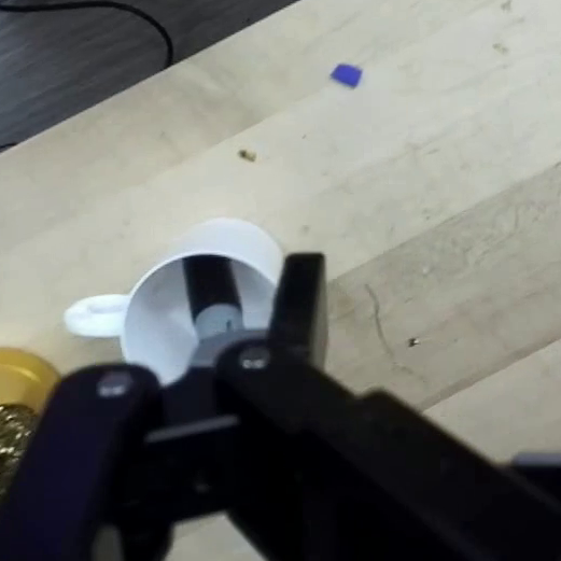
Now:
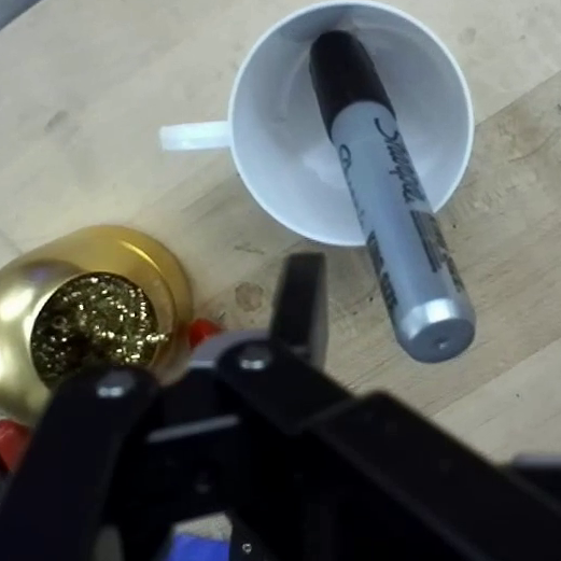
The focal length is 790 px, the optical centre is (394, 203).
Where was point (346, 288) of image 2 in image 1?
hidden
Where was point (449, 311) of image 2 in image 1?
hidden
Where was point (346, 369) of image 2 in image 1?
hidden
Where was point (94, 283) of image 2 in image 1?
[0, 411]
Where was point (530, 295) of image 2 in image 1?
hidden
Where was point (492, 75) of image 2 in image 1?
hidden
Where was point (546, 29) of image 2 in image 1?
[361, 231]
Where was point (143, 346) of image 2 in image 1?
hidden
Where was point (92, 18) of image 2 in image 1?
[7, 190]
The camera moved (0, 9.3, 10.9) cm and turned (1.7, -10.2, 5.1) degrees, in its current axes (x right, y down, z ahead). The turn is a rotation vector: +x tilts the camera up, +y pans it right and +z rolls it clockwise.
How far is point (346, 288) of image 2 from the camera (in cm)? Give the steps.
In image 1: hidden, so can't triangulate
Depth ≈ 32.6 cm
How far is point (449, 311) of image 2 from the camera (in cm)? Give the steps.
In image 1: hidden, so can't triangulate
Depth ≈ 18.9 cm
